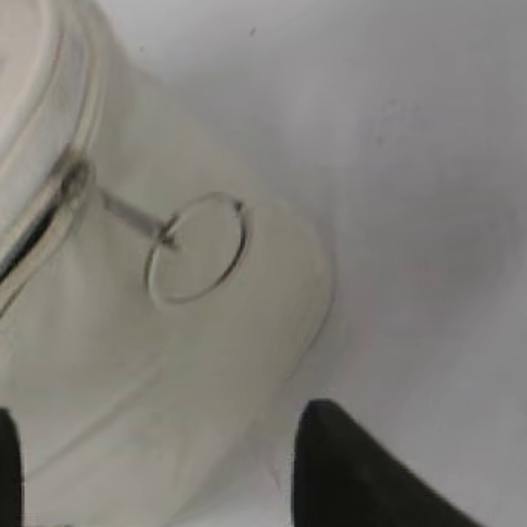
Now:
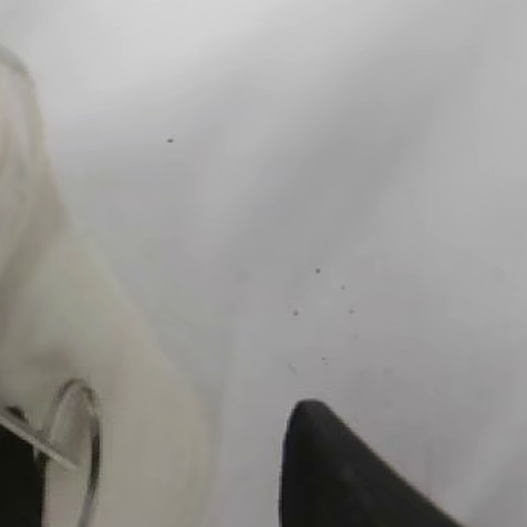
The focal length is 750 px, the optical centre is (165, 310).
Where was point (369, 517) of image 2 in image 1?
on the gripper
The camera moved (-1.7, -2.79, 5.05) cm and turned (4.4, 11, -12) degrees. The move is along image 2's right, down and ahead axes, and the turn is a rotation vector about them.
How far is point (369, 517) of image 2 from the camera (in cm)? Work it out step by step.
Match in image 1: it moves with the camera, so can't triangulate
Estimated depth ≈ 8.4 cm
